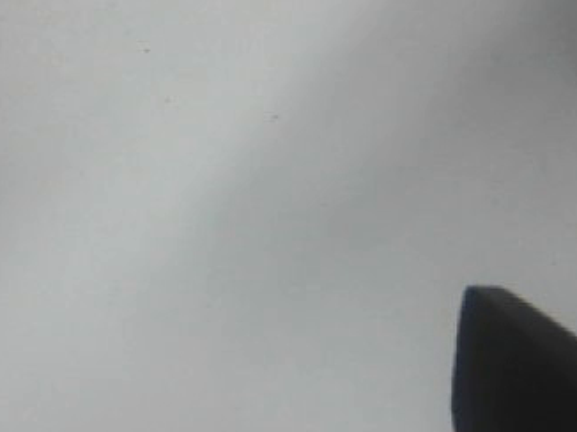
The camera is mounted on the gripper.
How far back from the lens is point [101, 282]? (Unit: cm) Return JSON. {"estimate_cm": 28.9}
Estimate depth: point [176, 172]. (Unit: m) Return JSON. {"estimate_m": 0.283}
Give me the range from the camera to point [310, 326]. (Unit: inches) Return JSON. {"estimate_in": 11.7}
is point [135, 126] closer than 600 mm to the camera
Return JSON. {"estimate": true}
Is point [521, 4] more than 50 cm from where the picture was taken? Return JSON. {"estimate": false}
